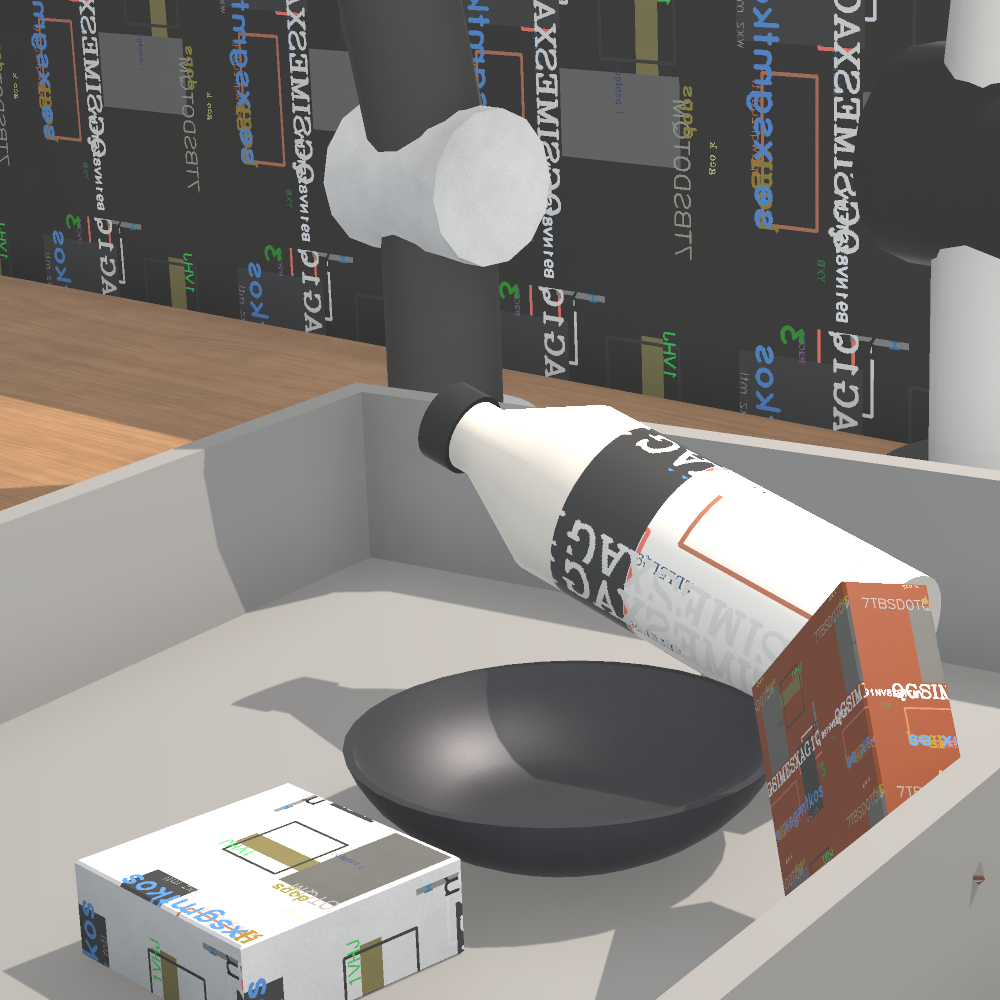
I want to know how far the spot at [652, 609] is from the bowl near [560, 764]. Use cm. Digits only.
5.9
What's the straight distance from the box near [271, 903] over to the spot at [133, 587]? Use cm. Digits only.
28.5
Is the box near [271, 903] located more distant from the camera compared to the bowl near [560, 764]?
no
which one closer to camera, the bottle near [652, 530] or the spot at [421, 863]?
spot at [421, 863]
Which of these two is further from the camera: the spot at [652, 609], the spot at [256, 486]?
spot at [256, 486]
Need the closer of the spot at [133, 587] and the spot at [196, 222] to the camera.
spot at [133, 587]
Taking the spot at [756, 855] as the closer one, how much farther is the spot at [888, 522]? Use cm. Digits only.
15.1
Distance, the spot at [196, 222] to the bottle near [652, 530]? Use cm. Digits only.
78.0
